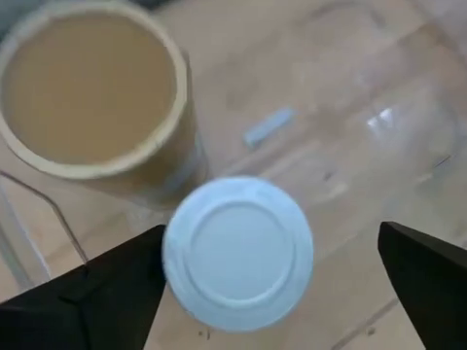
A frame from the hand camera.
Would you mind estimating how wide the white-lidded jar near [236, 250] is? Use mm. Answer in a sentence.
Measured across, the white-lidded jar near [236, 250] comes to 38 millimeters.

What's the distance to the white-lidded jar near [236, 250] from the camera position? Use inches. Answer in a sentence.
The white-lidded jar near [236, 250] lies at roughly 3.1 inches from the camera.

